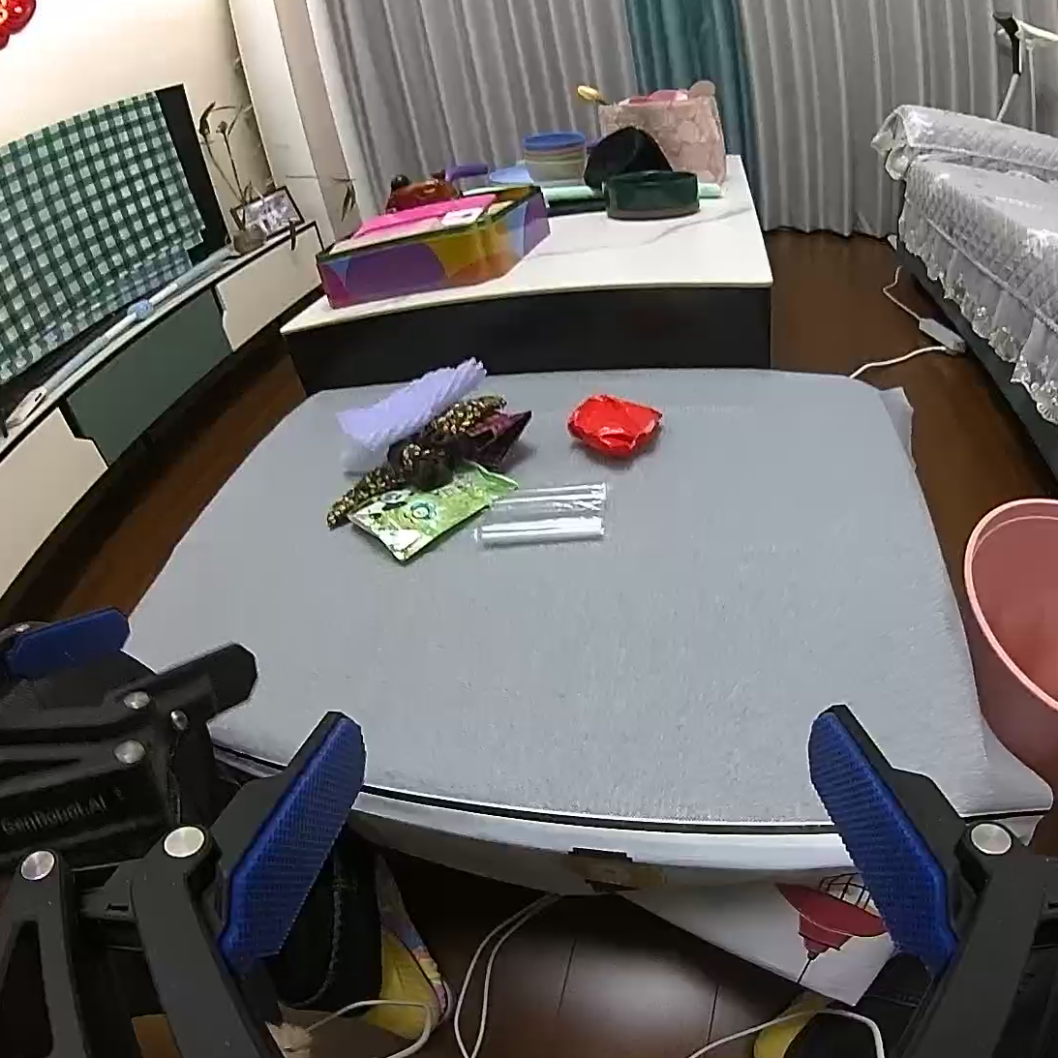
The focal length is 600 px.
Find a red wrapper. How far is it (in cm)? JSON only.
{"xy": [614, 425], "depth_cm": 49.1}
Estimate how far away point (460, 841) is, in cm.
30.5
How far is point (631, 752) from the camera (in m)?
0.307
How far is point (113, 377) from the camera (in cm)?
106.0
